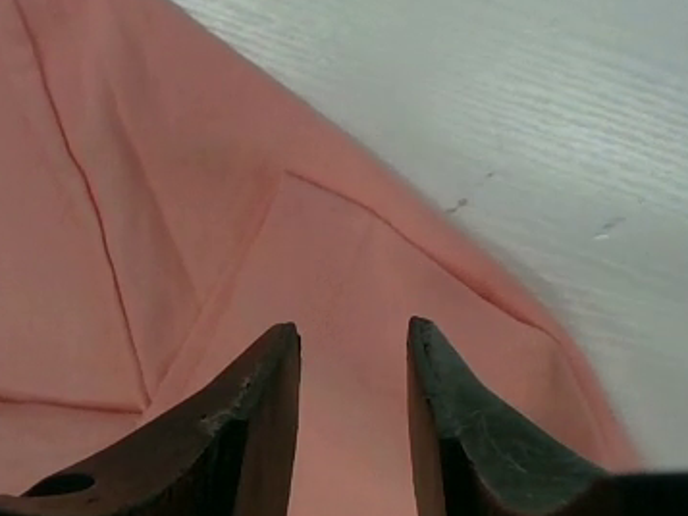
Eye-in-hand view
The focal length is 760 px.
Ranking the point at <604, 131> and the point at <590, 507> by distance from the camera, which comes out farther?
The point at <604, 131>, I'd say.
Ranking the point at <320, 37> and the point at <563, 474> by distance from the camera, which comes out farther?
The point at <320, 37>, I'd say.
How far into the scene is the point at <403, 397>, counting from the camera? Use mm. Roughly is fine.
Somewhere near 228 millimeters.
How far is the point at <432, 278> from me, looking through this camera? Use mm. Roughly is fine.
It's roughly 215 millimeters from the lens.
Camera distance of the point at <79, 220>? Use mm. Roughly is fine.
Estimated at 219 millimeters.
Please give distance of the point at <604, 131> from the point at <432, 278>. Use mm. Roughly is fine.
It comes to 62 millimeters.
